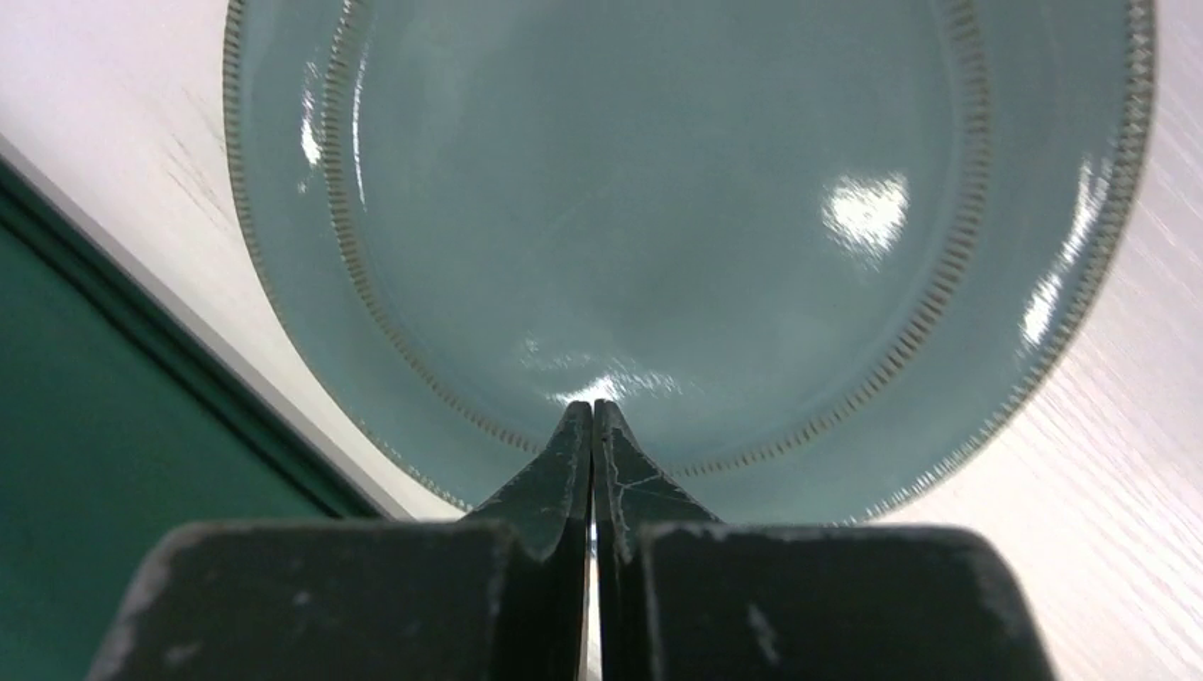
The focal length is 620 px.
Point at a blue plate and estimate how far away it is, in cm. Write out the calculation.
Pixel: (683, 213)
Edges: (254, 261), (1108, 261)
Size in pixels = 1108 − 254 = 854 px
Real size ≈ 24.3 cm
Distance = focal length × real size / size in pixels = 620 × 24.3 / 854 = 17.6 cm
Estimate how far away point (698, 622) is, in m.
0.03
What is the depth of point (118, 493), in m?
0.25
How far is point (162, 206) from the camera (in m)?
0.20
